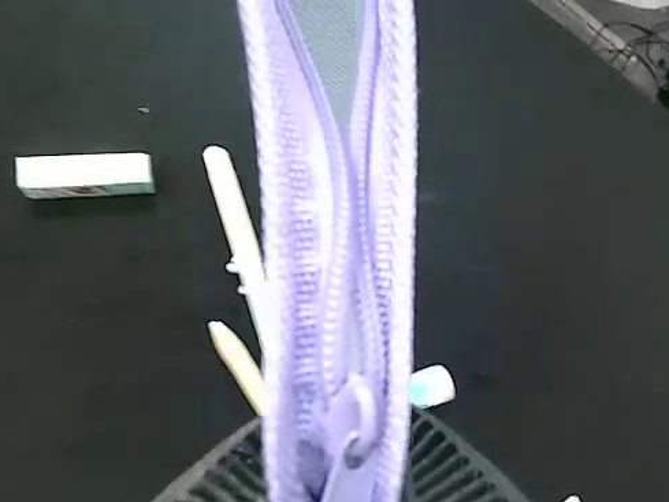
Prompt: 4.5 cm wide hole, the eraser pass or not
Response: yes

